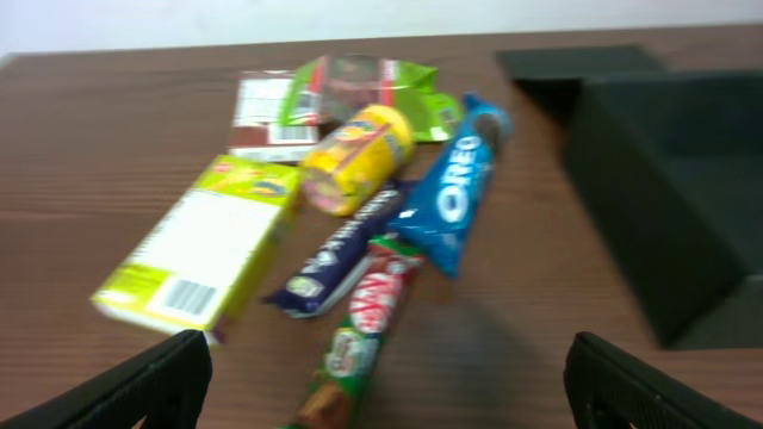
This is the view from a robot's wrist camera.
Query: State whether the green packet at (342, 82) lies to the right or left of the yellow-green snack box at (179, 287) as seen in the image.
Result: Right.
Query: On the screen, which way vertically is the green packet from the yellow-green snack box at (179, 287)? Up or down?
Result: Up.
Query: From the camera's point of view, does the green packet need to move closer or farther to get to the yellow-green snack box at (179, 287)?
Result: Closer.
